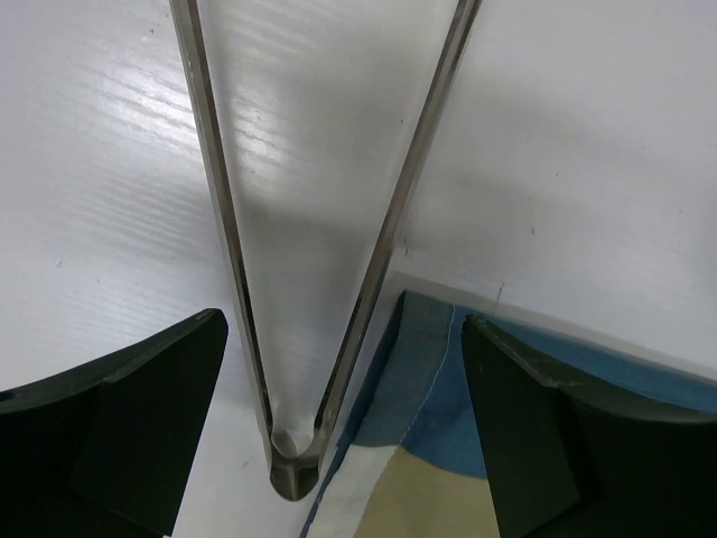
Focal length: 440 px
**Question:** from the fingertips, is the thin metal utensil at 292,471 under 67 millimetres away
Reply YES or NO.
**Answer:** NO.

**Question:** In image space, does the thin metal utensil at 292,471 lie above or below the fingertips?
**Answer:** Below.

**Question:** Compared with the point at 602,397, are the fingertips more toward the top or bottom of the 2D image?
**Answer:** Top.

